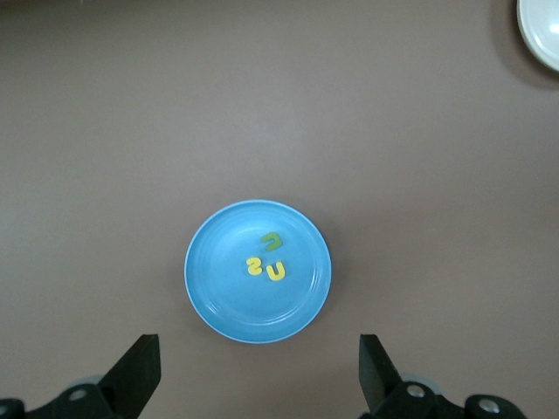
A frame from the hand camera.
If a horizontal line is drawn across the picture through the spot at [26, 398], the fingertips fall above it.
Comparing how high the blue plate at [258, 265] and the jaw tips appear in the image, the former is higher.
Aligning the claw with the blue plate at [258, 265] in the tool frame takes 2.2 cm left and 3.7 cm down.
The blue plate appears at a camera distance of 47.0 cm.
